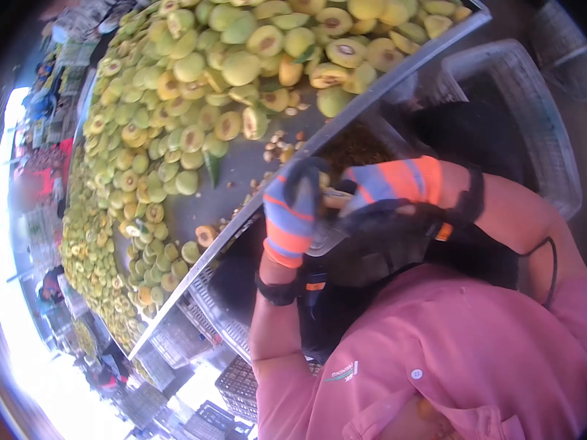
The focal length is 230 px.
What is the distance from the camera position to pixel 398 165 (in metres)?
0.231

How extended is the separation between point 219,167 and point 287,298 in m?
0.309

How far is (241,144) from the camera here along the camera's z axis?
1.439 ft

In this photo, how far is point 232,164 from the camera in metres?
0.450

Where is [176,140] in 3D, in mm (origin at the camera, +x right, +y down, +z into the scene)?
(-265, -182, 440)

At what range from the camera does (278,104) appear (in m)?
0.358

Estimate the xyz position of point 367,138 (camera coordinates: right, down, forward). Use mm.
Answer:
(225, -253, 636)

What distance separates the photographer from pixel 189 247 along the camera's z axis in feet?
1.695

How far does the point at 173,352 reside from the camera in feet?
3.944

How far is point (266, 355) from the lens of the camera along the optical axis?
0.327 metres

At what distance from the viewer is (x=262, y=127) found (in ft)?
1.219

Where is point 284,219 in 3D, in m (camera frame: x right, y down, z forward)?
(-0.010, 0.000, 0.261)

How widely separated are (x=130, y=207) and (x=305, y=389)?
0.651 metres

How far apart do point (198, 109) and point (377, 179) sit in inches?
15.65

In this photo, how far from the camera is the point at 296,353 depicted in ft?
1.134

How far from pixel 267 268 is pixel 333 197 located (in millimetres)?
134

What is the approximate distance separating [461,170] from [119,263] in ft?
4.110

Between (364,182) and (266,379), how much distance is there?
12.46 inches
